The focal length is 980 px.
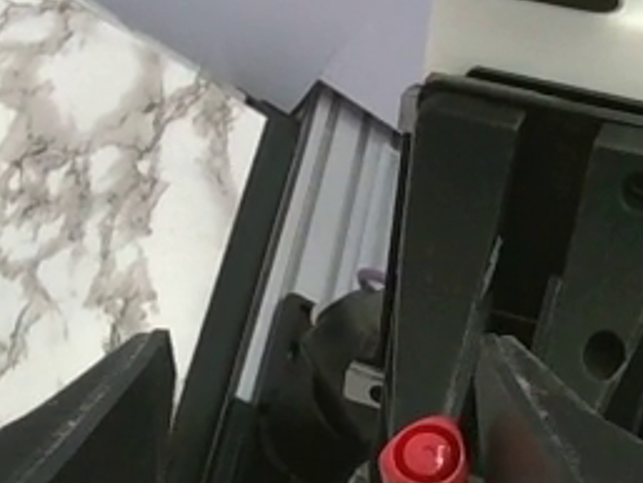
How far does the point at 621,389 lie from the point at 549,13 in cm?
8.2

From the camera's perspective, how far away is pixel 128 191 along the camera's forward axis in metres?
0.623

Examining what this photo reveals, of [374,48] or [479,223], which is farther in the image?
[374,48]

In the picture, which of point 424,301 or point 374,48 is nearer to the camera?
point 424,301

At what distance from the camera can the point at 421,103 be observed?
0.655 ft

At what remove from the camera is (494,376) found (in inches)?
4.77

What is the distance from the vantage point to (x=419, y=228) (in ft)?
0.660

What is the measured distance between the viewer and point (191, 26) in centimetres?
75.4

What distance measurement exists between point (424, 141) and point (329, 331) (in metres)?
0.302

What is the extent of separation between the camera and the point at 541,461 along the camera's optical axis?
9.5 centimetres

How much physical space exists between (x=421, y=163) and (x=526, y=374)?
0.086m

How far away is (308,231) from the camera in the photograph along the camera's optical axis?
698 millimetres

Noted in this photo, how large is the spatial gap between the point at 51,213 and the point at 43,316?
70mm

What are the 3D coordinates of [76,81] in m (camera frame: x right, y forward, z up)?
(-0.160, 0.649, 0.105)

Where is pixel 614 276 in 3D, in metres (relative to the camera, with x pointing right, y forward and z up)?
(0.057, 0.188, -0.007)

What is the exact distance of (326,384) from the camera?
50.0 cm

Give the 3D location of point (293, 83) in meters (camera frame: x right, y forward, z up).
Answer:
(-0.021, 0.784, 0.126)

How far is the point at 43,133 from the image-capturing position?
0.609 m

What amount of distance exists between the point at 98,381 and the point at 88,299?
0.456 metres

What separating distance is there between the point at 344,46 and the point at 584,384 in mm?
595
